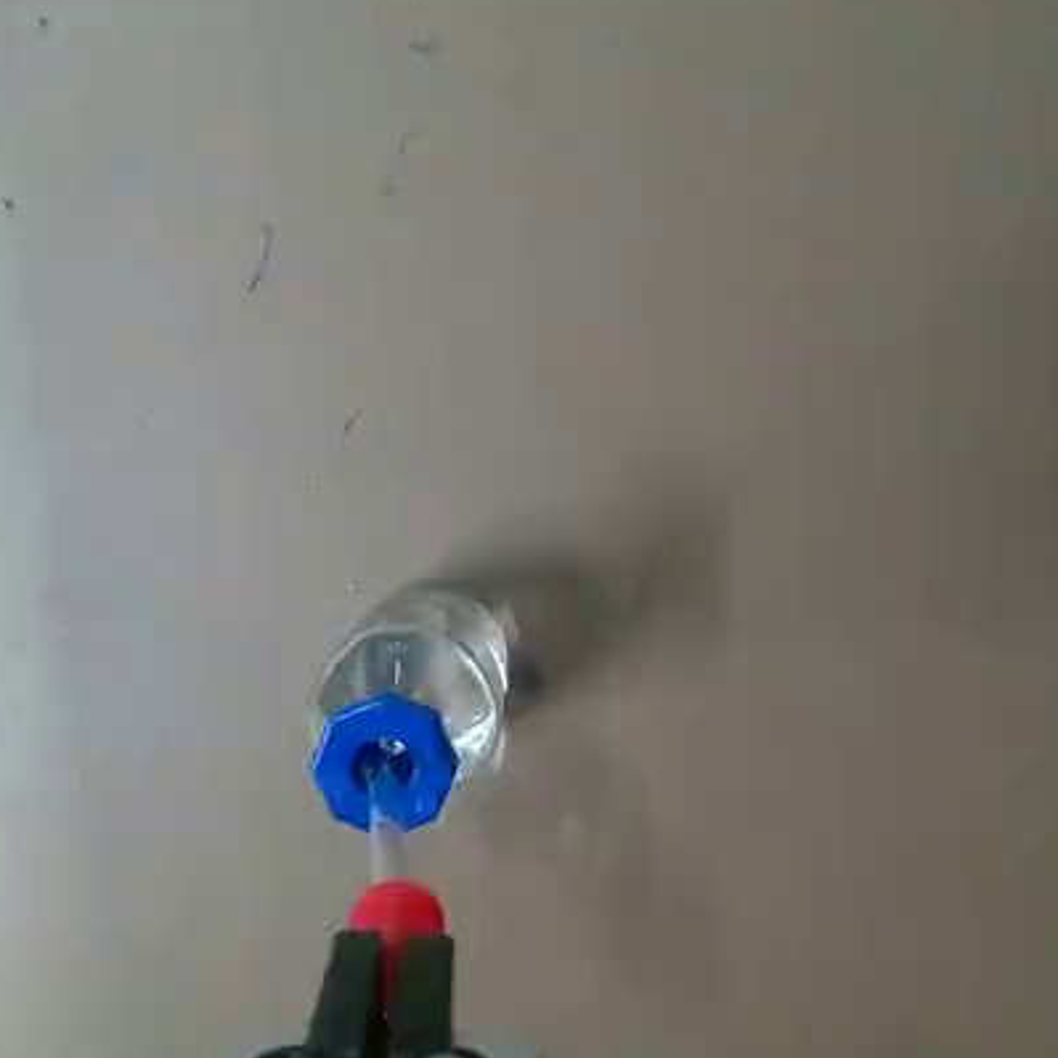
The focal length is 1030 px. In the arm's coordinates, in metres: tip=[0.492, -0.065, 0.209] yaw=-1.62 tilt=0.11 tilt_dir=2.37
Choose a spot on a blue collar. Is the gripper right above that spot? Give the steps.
Blue collar: at (380, 759)
Going straight down, the gripper lands at: (450, 764)
Error right in the image ~ -0.018 m
Error up in the image ~ -0.001 m
Image right, in the arm's axes = (cos(yaw), sin(yaw)) = (cos(-1.62), sin(-1.62)) = (-0.049, -0.999)
Image up, in the arm's axes = (-sin(yaw), cos(yaw)) = (0.999, -0.049)
Move = error right * image right + error up * image up = -0.018 * (-0.049, -0.999) + (-0.001) * (0.999, -0.049) = (0.000, 0.018) m
New position = tip + move = (0.492, -0.065) + (0.000, 0.018) = (0.492, -0.047) m
Distance to move = sqrt(0.000**2 + 0.018**2) = 0.018 m
Lined up (within 0.02 m)? 0.018 < 0.02, so yes
